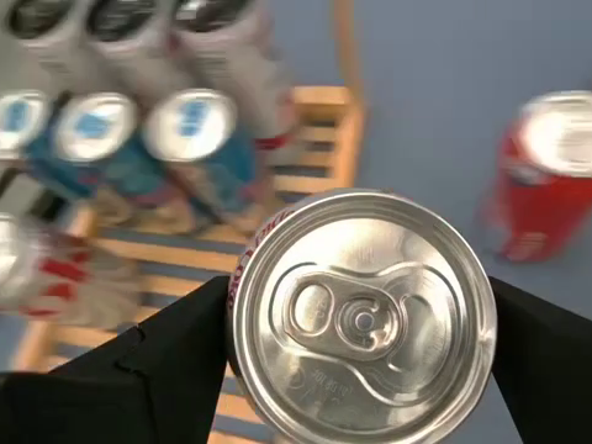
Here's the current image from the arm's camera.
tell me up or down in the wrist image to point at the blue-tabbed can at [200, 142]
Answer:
Up
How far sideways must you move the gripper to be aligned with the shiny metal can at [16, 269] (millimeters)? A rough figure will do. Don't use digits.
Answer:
Left two hundred millimetres
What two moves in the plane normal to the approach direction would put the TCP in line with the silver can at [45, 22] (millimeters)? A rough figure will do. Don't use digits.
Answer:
Left one hundred ninety-six millimetres, up ninety-three millimetres
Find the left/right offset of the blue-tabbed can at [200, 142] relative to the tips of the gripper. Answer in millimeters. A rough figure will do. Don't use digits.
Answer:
Left eighty-three millimetres
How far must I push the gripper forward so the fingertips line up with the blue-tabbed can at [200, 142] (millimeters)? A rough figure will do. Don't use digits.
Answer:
One hundred fifty-one millimetres
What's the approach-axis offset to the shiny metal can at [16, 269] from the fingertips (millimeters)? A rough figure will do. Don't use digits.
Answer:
One hundred twenty-seven millimetres
